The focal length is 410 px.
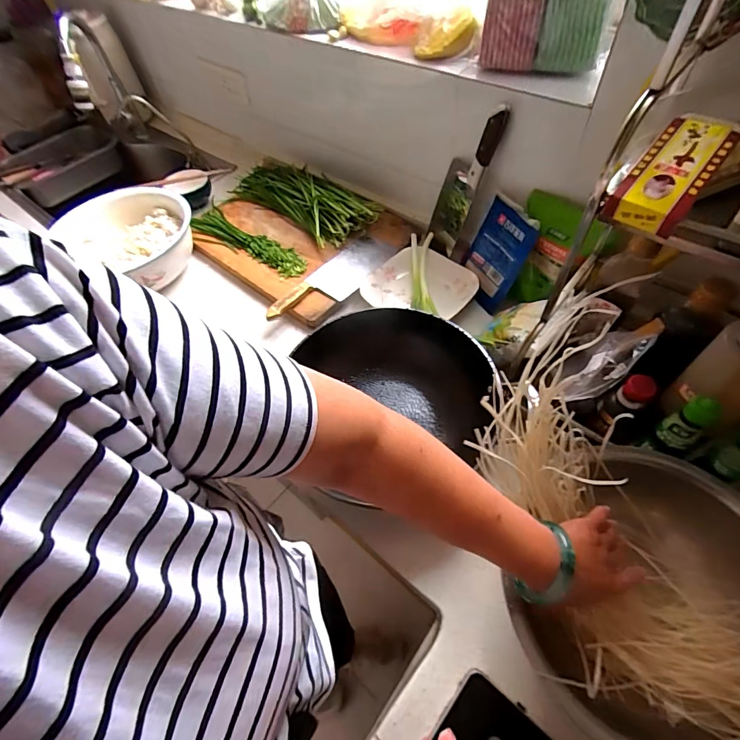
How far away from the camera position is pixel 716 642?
0.401 metres

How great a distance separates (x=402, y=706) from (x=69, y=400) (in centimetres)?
50.2

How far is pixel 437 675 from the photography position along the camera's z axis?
1.568ft

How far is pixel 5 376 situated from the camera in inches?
5.82

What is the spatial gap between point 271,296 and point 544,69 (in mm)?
592

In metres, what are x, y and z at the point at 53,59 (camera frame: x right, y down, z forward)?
(-0.997, -0.977, 1.296)

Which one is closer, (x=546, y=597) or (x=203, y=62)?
(x=546, y=597)

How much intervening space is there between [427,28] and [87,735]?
91.4 cm

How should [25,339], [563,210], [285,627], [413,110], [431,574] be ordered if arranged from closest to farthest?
[25,339] → [285,627] → [431,574] → [563,210] → [413,110]

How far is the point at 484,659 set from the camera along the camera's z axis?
48.1 centimetres

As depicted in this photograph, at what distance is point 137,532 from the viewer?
18.4 centimetres

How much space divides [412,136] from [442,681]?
2.915ft

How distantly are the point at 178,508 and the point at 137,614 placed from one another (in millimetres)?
44

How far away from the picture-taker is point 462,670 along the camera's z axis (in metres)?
0.478

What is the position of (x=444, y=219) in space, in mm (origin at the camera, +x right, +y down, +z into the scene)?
(181, -364, 992)

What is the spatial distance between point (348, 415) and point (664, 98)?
45.7cm

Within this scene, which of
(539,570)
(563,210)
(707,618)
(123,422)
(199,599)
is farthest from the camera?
(563,210)

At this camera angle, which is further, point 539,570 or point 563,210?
point 563,210

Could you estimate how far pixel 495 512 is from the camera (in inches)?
13.62

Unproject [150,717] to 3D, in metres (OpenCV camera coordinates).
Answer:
(-0.097, 0.153, 0.182)

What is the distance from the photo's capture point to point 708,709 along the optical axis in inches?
15.56

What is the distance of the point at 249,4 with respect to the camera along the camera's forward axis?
865mm

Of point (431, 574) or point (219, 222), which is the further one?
point (219, 222)
